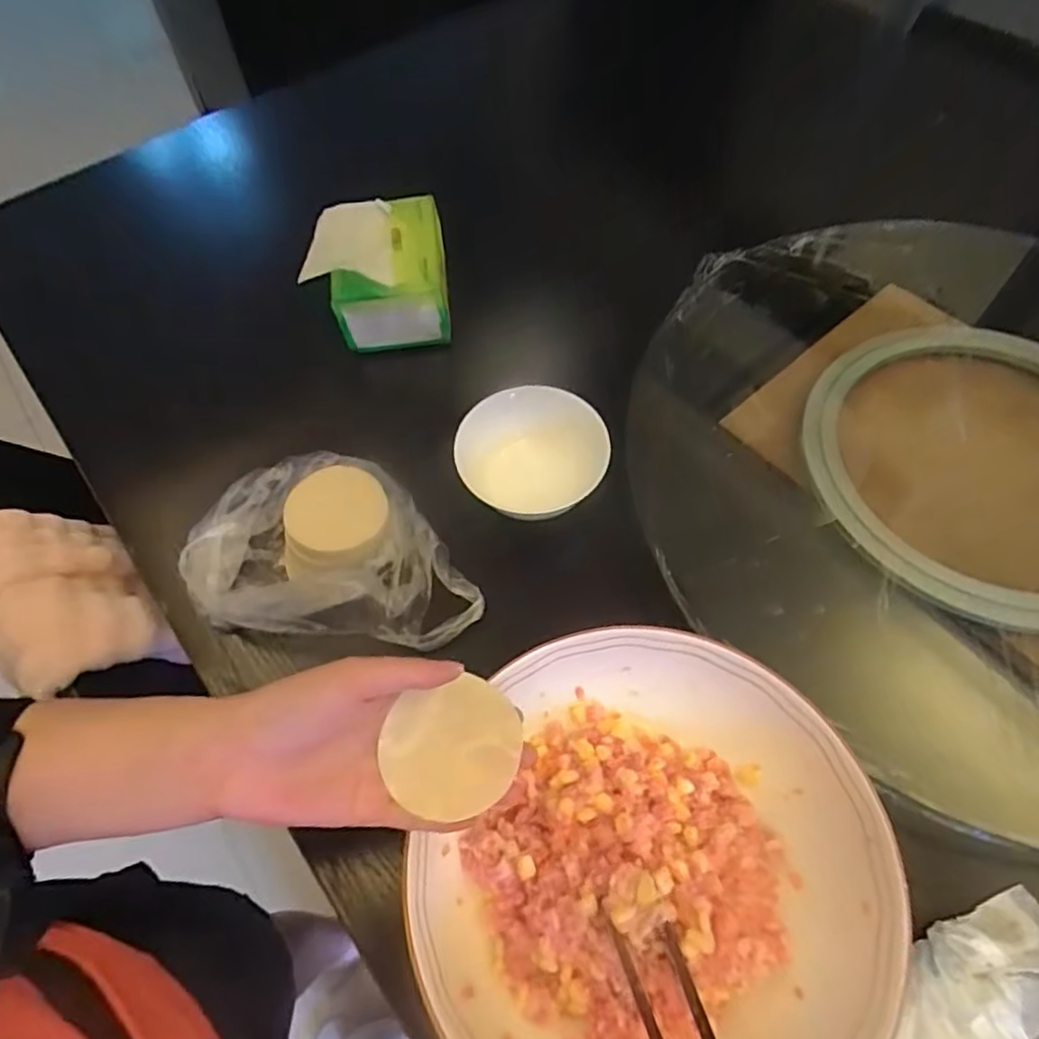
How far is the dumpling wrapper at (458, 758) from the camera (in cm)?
34.4
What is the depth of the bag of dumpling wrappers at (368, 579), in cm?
51.5
